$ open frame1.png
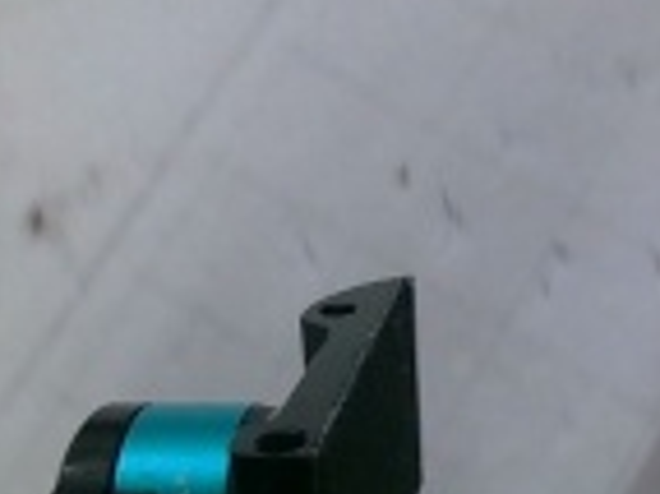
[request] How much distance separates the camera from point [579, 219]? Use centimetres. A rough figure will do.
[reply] approx. 14 centimetres
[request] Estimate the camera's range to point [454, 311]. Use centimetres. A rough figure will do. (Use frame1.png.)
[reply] approx. 14 centimetres
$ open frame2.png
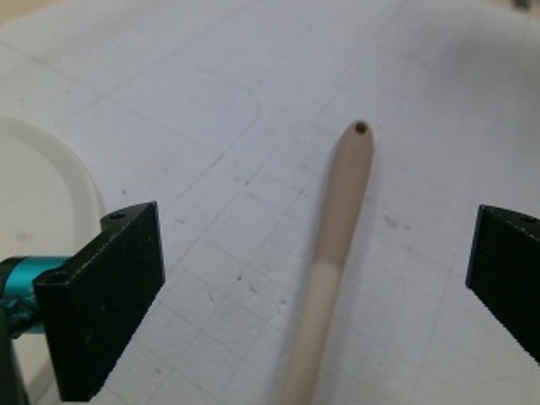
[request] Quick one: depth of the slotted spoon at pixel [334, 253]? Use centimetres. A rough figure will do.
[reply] approx. 20 centimetres
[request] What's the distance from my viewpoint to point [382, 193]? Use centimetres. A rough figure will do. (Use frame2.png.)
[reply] approx. 23 centimetres
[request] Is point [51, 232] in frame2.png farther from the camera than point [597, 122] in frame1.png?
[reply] yes
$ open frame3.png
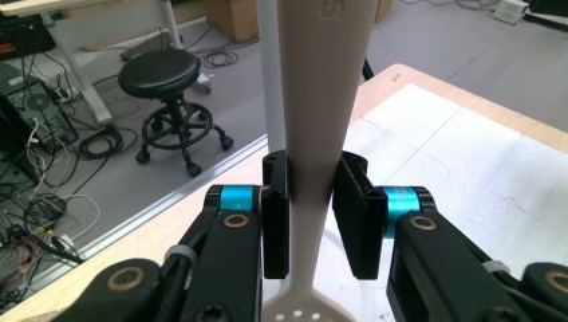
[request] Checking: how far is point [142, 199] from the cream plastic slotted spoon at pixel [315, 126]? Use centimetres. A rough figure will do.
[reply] approx. 132 centimetres
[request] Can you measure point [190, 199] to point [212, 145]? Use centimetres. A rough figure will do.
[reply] approx. 101 centimetres
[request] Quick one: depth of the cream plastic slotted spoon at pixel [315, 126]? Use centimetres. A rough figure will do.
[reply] approx. 8 centimetres
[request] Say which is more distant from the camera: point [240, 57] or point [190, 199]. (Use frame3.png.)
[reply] point [240, 57]
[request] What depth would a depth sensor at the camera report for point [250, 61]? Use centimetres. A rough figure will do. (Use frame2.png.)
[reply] approx. 30 centimetres
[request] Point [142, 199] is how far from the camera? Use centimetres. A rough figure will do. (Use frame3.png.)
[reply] approx. 124 centimetres
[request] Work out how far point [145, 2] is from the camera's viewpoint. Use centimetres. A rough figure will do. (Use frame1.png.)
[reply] approx. 16 centimetres
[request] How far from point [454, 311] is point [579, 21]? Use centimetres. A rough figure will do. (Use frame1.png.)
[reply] approx. 5 centimetres
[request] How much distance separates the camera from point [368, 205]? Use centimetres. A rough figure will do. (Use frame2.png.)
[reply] approx. 22 centimetres
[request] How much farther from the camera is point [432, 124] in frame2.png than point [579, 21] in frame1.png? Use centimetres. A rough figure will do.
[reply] 13 centimetres
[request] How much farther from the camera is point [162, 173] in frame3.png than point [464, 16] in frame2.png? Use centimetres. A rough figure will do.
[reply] 93 centimetres
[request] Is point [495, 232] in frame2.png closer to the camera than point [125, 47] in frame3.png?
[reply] yes
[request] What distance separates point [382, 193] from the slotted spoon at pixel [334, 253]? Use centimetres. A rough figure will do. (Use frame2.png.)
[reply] approx. 6 centimetres
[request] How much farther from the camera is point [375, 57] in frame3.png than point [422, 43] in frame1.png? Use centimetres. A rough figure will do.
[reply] 192 centimetres
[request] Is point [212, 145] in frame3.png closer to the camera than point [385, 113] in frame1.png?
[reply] no
